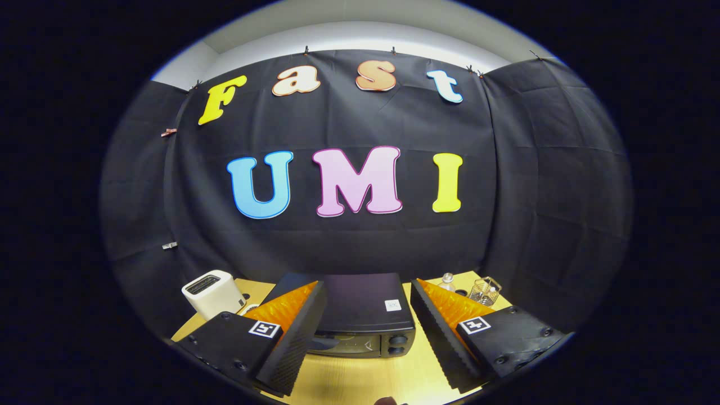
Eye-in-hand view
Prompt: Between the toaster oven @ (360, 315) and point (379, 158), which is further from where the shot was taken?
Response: point (379, 158)

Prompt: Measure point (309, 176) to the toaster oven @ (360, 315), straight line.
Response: ~633mm

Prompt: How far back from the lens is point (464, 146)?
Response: ~781mm

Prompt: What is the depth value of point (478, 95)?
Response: ~737mm

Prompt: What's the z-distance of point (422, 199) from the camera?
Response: ~804mm

